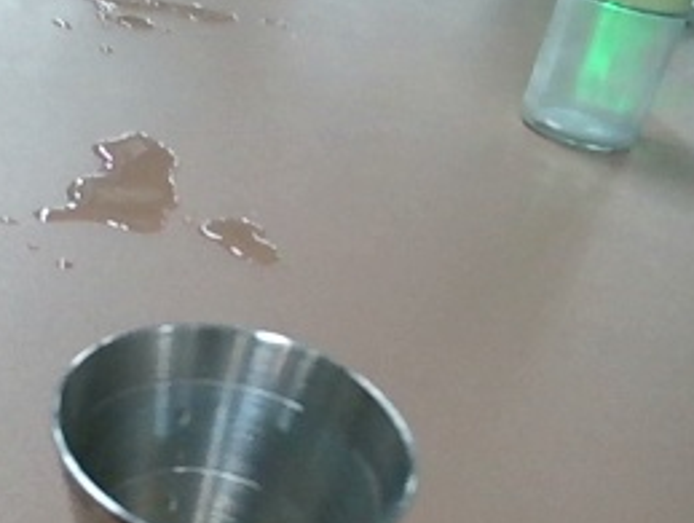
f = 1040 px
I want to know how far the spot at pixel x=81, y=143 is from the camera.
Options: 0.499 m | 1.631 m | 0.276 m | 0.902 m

0.499 m

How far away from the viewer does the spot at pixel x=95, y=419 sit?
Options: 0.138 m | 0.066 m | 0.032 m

0.138 m

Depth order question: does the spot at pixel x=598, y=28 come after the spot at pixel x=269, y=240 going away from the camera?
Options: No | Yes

Yes

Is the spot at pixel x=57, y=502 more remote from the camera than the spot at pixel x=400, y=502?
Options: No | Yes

Yes

